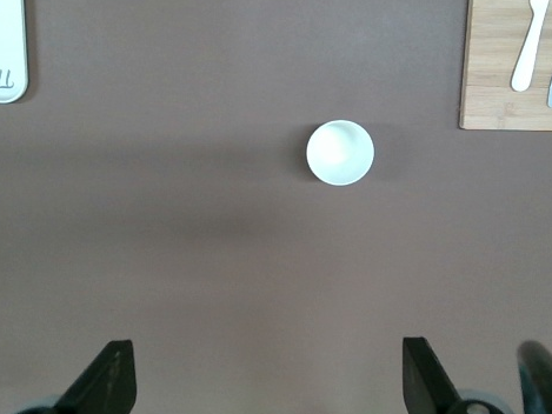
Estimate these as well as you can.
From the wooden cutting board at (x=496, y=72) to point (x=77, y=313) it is 0.666 m.
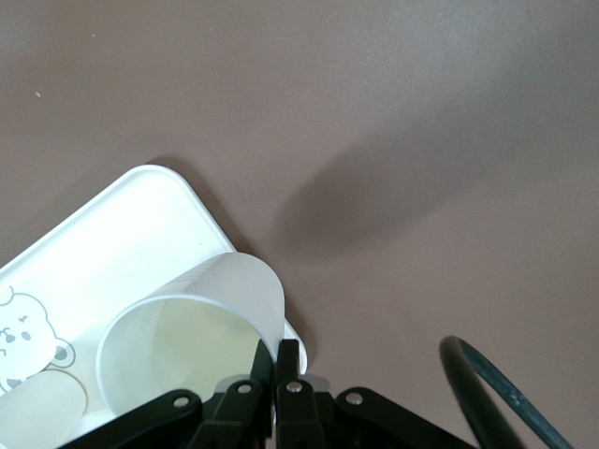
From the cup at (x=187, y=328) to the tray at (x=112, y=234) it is 0.139 m.
